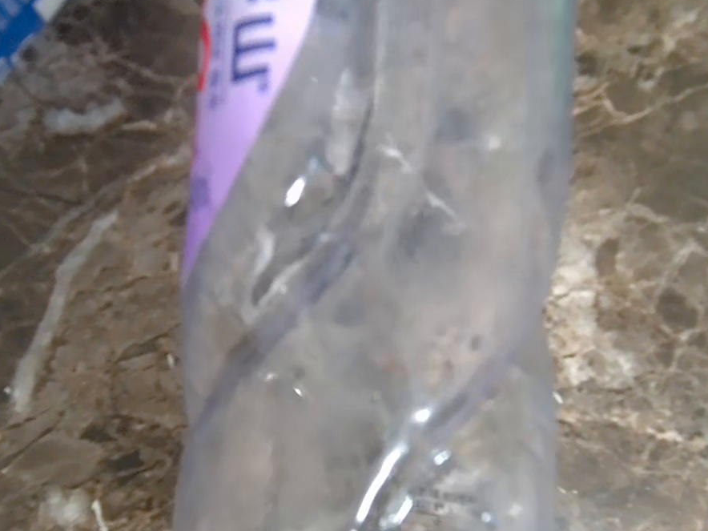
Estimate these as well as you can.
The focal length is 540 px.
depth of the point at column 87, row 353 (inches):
4.1
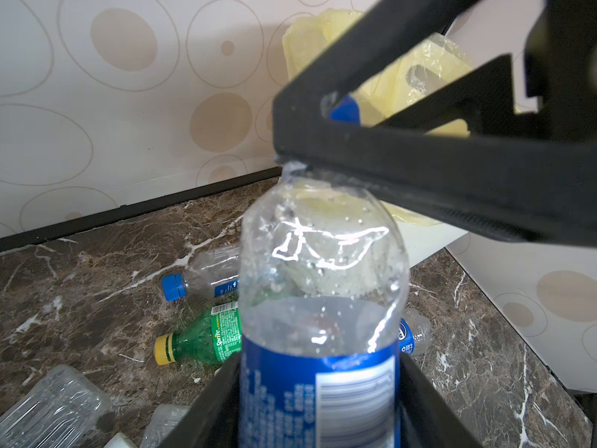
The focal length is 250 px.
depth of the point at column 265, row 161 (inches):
21.5
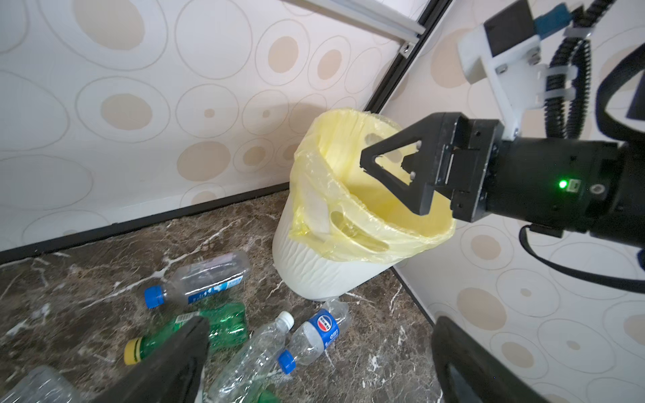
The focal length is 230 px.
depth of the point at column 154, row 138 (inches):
14.6
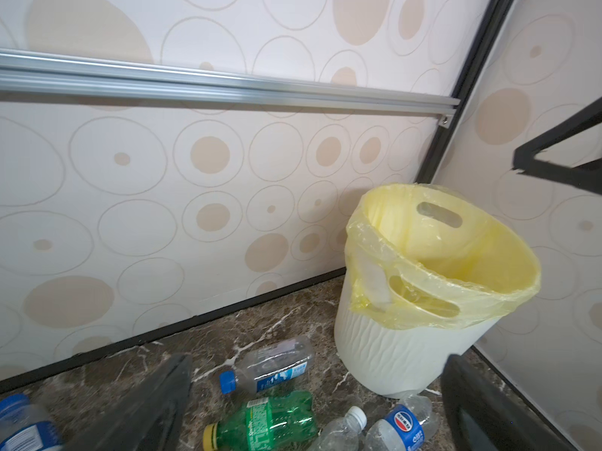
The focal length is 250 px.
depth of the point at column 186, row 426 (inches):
15.7
